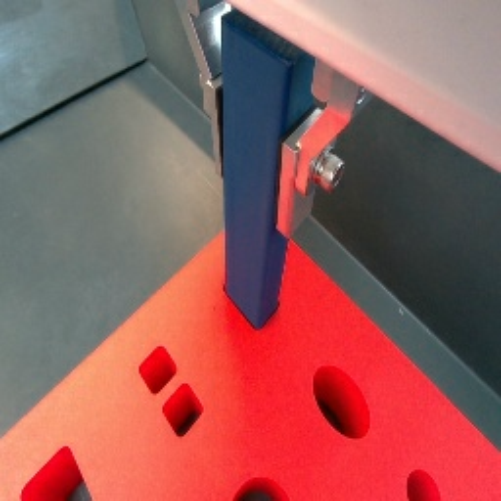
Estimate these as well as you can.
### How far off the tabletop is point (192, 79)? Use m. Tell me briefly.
Measured up from the tabletop, point (192, 79) is at 0.024 m.

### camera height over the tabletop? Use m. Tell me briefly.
The lens's height over the tabletop is 0.233 m.

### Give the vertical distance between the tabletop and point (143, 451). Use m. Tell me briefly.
Point (143, 451) is 0.050 m above the tabletop.

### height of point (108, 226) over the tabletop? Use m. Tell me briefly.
Measured up from the tabletop, point (108, 226) is at 0.000 m.

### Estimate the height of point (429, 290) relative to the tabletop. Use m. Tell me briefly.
Measured up from the tabletop, point (429, 290) is at 0.022 m.

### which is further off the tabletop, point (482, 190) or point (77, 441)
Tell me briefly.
Of point (482, 190) and point (77, 441), point (482, 190) is higher.

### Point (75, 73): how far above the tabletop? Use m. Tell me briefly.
Point (75, 73) is 0.017 m above the tabletop.

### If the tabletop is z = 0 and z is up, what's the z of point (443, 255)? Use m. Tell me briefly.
Relative to the tabletop, the height of point (443, 255) is 0.046 m.

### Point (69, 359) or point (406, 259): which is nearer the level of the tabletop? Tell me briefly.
The one that's lower is point (69, 359).

